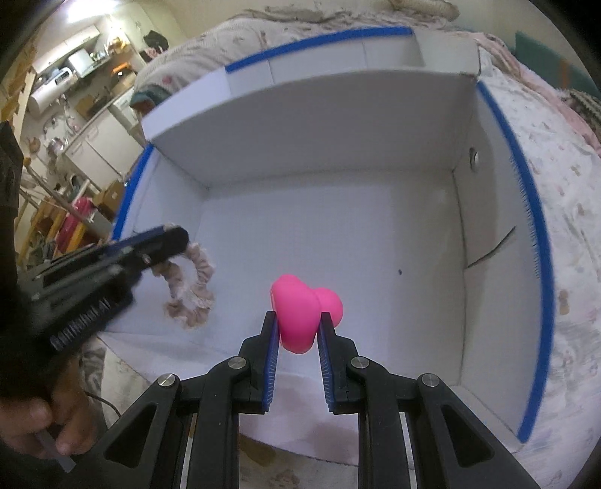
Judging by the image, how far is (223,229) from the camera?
27.9 cm

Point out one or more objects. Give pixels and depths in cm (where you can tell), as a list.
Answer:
- patterned quilt (571, 263)
- box floor (357, 241): 21.5 cm
- soft pink heart-shaped sponge (301, 316): 10.9 cm

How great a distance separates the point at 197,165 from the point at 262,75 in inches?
8.68

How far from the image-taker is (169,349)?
0.19 meters

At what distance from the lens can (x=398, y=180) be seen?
21.5 centimetres

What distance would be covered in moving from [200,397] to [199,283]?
14.9 centimetres

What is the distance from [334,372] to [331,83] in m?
0.18

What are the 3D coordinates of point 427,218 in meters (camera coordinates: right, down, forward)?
(0.124, -0.041, 0.195)

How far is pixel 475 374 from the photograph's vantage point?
12.1 centimetres

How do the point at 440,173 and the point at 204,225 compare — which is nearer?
the point at 440,173

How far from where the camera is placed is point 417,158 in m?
0.20

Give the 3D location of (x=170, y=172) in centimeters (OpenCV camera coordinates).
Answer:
(-16.3, -11.1, 24.5)

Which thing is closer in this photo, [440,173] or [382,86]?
[382,86]

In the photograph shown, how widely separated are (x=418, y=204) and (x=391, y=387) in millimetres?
192

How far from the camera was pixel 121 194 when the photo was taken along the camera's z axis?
1600mm

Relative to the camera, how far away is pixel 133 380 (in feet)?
0.78

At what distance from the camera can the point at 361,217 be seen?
219 millimetres
